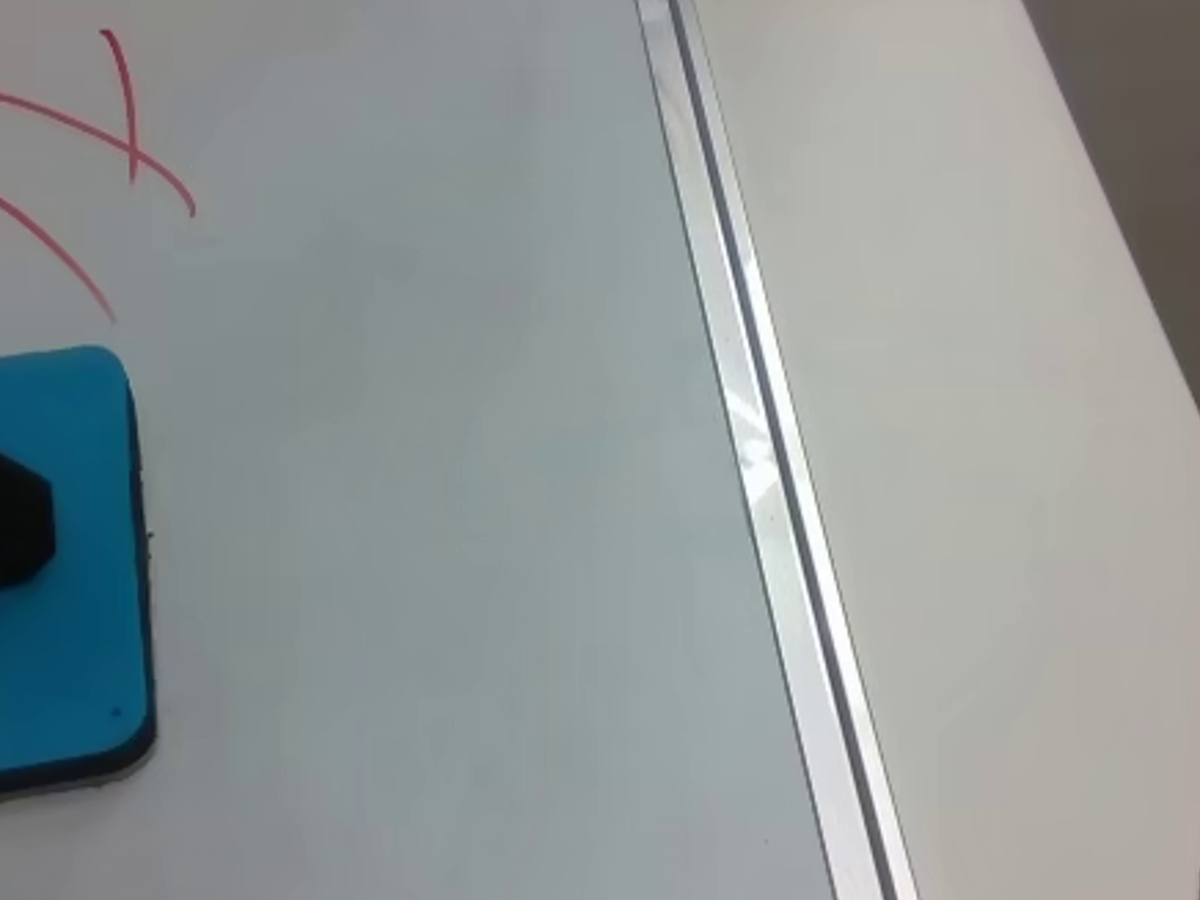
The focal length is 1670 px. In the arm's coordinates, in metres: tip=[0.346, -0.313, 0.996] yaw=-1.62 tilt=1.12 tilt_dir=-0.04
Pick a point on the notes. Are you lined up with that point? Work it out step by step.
Notes: pixel (136, 163)
Spot straight below the gripper: below the picture
Gap right in the picture ~ -0.103 m
Gap up in the picture ~ 0.347 m
Picture right, in the arm's axes = (cos(yaw), sin(yaw)) = (cos(-1.62), sin(-1.62)) = (-0.049, -0.999)
Picture up, in the arm's axes = (-sin(yaw), cos(yaw)) = (0.999, -0.049)
Move = gap right * picture right + gap up * picture up = -0.103 * (-0.049, -0.999) + 0.347 * (0.999, -0.049) = (0.352, 0.086) m
Target = tip + move = (0.346, -0.313) + (0.352, 0.086) = (0.698, -0.227) m
Distance to move = sqrt(0.352**2 + 0.086**2) = 0.362 m
Lined up (within 0.02 m)? 0.362 >= 0.02, so no
